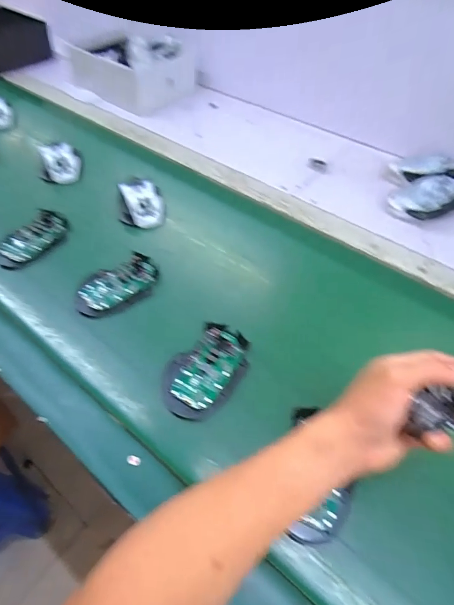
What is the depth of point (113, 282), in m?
0.469
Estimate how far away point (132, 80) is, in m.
0.779
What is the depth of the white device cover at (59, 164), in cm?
63.6
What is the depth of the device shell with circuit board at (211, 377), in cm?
40.5
